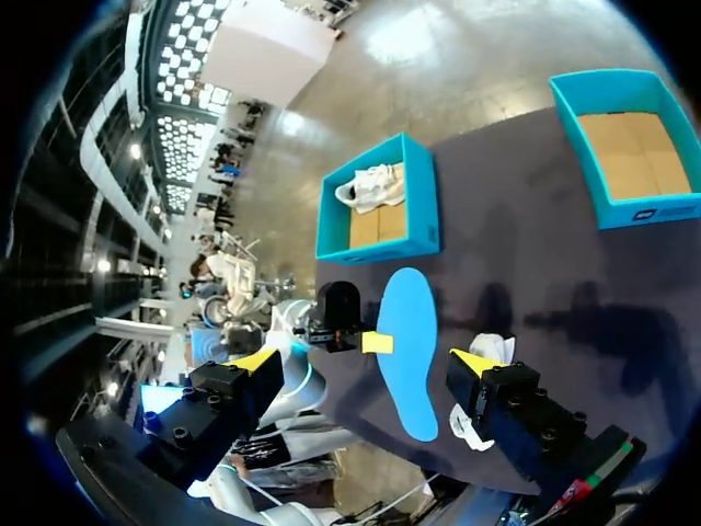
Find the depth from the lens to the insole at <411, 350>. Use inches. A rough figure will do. 10 inches
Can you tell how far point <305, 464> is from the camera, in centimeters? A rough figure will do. 181 centimeters
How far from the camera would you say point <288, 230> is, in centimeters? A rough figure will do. 314 centimeters
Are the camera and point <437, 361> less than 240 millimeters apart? no
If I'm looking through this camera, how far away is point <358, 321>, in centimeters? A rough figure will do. 37 centimeters
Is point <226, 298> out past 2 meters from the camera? yes
